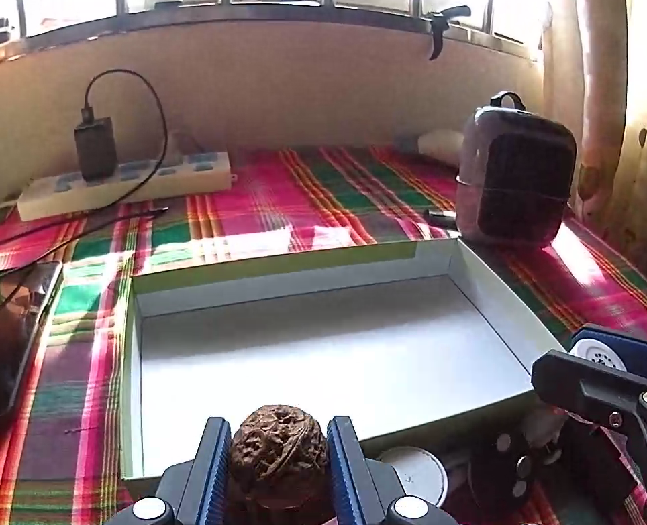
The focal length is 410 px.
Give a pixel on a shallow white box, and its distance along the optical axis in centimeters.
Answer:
(312, 348), 24.5 centimeters

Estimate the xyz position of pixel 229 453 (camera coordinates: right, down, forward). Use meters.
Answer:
(-0.025, 0.051, 0.100)

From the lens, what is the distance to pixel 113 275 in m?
0.298

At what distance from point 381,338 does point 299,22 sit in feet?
1.466

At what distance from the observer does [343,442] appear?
9.9cm

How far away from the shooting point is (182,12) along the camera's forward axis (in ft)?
1.451

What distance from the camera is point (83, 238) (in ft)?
1.142

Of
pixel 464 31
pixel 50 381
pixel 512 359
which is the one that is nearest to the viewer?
pixel 50 381

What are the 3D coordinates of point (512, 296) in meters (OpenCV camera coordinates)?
(0.126, 0.019, 0.254)

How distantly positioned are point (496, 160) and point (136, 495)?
0.350 m

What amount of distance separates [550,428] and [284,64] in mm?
516

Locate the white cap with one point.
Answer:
(597, 355)

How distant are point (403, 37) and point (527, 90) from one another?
0.865 ft

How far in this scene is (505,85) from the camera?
617 millimetres

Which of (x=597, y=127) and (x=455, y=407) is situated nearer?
(x=455, y=407)

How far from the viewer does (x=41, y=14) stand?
0.399 meters

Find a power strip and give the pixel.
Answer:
(124,184)

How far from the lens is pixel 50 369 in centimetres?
21.1

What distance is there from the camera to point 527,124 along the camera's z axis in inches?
12.55

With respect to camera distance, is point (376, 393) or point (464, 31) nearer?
point (376, 393)

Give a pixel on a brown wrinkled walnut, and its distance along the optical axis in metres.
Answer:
(278, 455), 0.096 metres
